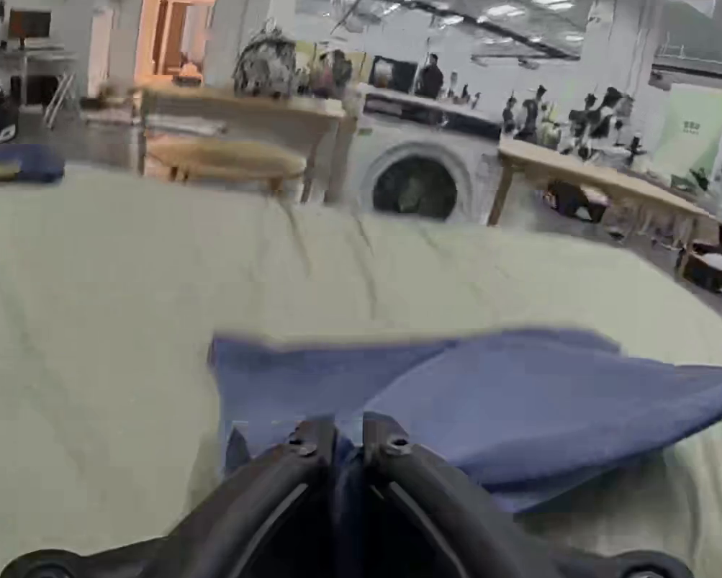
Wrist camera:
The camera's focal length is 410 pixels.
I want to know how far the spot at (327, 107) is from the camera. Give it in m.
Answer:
1.503m.
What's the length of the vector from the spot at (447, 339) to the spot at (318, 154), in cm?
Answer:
125.2cm.
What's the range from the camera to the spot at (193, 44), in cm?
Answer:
499.5cm.
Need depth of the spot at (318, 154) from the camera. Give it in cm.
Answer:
160.3cm.
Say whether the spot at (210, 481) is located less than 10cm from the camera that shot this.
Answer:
No.
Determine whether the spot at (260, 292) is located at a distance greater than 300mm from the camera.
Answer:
Yes.
